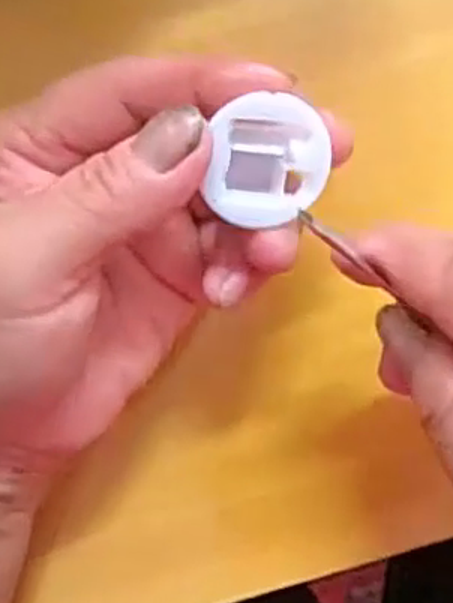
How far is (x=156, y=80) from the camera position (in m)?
0.21

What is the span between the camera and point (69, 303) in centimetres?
21.0

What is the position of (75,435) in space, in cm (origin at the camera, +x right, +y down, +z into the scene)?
(-4.0, 3.5, 24.5)

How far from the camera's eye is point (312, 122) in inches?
8.38

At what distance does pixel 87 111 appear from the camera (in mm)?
216

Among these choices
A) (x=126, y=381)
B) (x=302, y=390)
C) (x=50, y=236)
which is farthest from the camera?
(x=302, y=390)

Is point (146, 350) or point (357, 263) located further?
point (146, 350)

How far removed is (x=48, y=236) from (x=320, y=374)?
4.48 inches

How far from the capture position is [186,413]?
0.29 meters

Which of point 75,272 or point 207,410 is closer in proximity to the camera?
point 75,272

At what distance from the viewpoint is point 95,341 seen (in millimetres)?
242

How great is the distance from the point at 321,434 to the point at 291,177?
0.331 ft

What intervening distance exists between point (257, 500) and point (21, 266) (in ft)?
0.42

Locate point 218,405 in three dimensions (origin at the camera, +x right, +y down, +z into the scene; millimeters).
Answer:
(-2, 33, 290)

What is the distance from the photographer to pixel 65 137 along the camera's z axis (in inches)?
8.51

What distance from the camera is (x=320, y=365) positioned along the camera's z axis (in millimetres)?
283

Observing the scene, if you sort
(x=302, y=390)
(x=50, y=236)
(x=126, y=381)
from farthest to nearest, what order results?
(x=302, y=390)
(x=126, y=381)
(x=50, y=236)

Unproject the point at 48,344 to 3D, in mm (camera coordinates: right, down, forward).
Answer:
(-41, 10, 211)

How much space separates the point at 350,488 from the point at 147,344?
0.281 ft

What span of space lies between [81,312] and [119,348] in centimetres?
3.3

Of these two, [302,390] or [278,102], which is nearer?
[278,102]

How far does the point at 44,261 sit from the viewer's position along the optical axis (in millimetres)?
203
